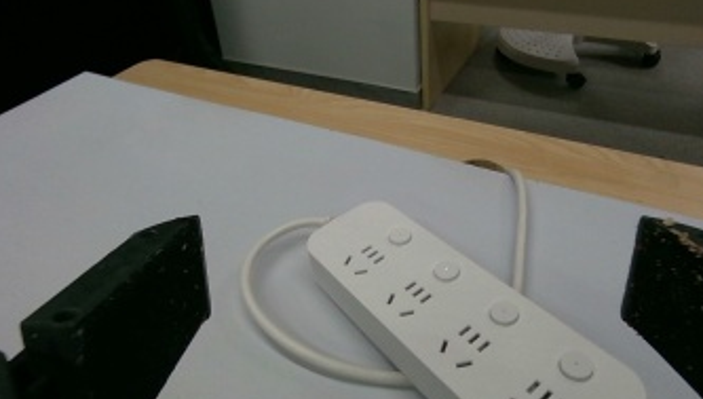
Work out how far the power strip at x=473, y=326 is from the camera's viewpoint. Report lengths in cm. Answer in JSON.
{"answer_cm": 23.1}

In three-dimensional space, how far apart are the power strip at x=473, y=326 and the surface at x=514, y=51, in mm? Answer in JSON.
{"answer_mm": 1797}

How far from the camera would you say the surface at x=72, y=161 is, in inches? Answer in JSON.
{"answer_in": 18.9}

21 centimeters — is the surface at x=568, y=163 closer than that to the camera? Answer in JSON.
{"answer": false}

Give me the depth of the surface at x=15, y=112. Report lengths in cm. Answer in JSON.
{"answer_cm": 58.7}

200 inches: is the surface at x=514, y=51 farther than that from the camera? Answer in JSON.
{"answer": false}

